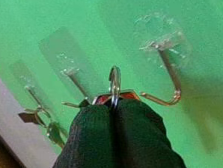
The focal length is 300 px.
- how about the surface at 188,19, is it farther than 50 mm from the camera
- yes
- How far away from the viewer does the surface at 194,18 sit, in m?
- 0.104 m
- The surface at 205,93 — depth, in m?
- 0.119 m
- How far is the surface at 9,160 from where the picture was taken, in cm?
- 80.3 cm
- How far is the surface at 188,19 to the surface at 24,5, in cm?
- 11.8 cm
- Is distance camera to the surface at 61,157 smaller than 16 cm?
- yes
